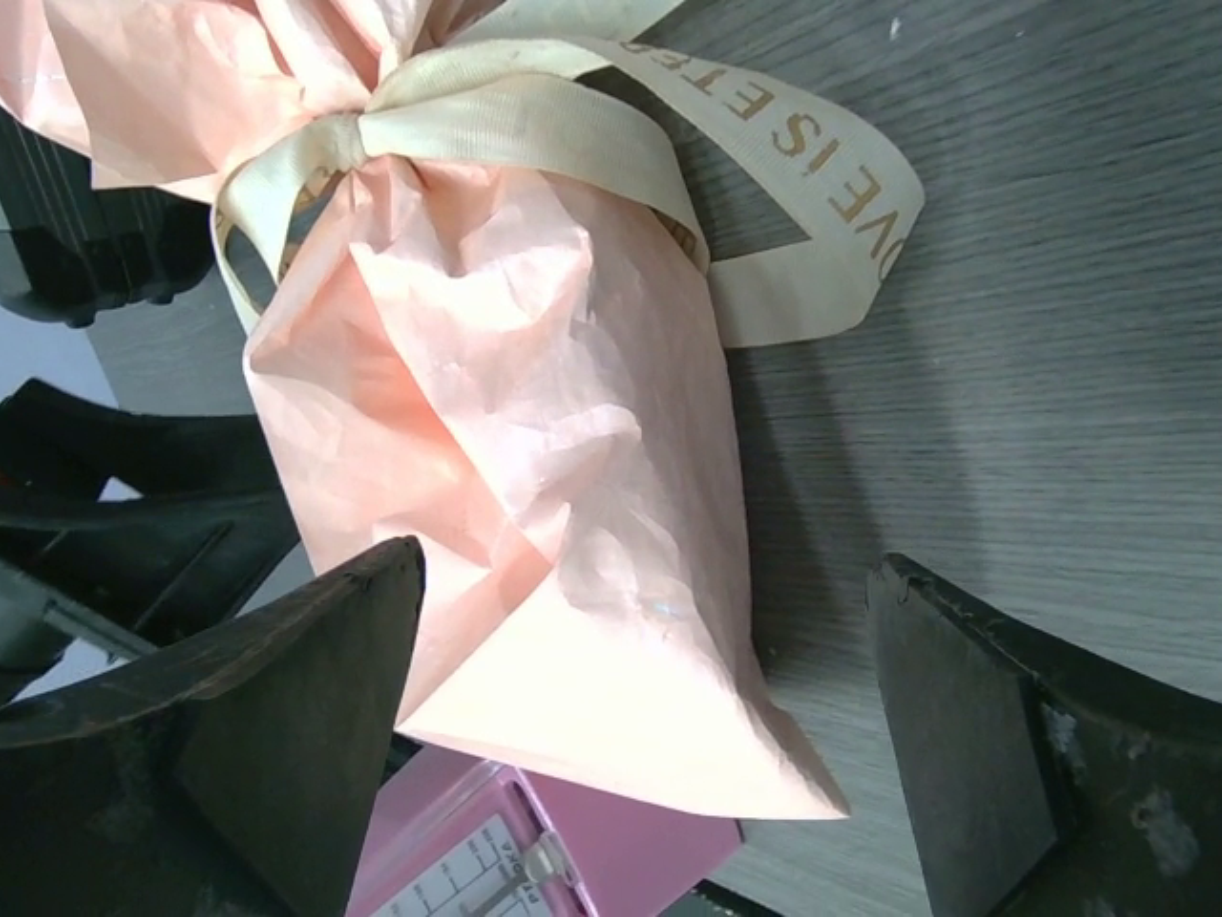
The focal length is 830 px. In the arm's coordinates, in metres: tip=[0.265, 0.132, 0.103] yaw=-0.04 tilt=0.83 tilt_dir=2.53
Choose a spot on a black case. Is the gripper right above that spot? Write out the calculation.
Black case: pixel (71, 249)
Where the gripper would land: (889, 408)
Error right in the image ≈ -0.369 m
Error up in the image ≈ -0.003 m
Image right, in the arm's axes = (cos(yaw), sin(yaw)) = (cos(-0.04), sin(-0.04)) = (0.999, -0.040)
Image up, in the arm's axes = (-sin(yaw), cos(yaw)) = (0.040, 0.999)
Move = error right * image right + error up * image up = -0.369 * (0.999, -0.040) + (-0.003) * (0.040, 0.999) = (-0.369, 0.012) m
Goal = tip + move = (0.265, 0.132) + (-0.369, 0.012) = (-0.104, 0.144) m
Length of the move = sqrt((-0.369)^2 + 0.012^2) = 0.369 m
Lined up (within 0.02 m)? 0.369 >= 0.02, so no
